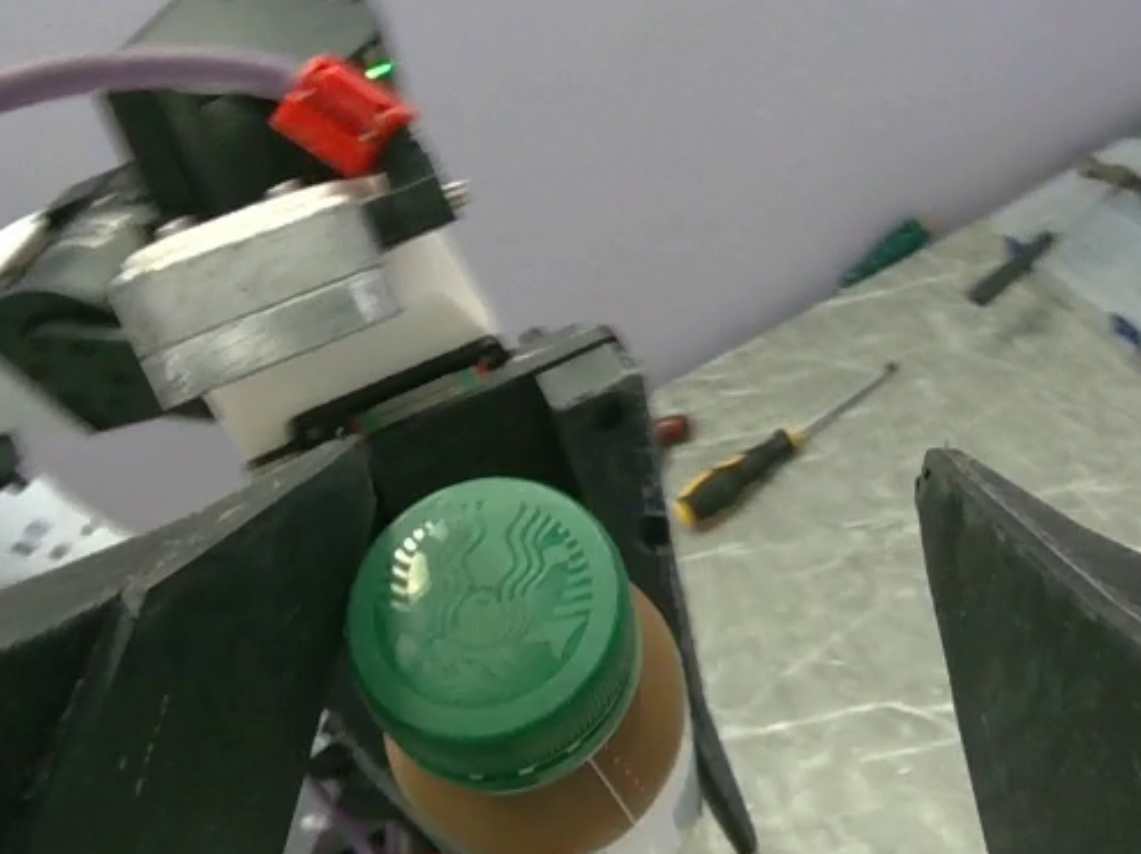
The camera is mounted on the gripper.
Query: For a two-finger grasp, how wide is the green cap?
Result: Roughly 3.8 cm
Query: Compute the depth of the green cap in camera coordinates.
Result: Roughly 13.5 cm
